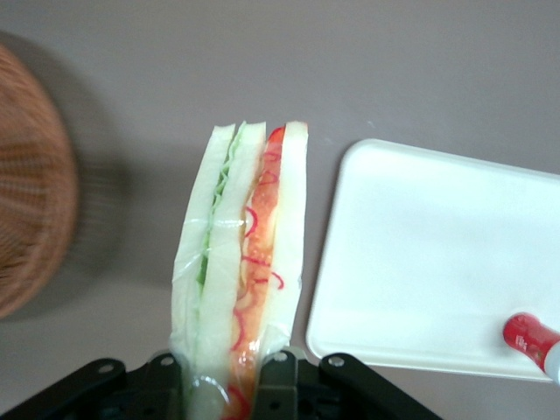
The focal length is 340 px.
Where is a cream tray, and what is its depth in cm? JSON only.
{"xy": [420, 254], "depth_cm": 40.6}
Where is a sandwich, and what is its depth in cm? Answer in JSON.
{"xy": [241, 262], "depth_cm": 12.2}
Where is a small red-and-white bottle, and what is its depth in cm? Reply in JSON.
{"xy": [532, 337], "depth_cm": 40.9}
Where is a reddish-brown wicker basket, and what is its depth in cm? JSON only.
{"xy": [31, 227], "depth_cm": 33.6}
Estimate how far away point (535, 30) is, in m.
0.38
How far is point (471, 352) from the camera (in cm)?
44.1
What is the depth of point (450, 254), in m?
0.41
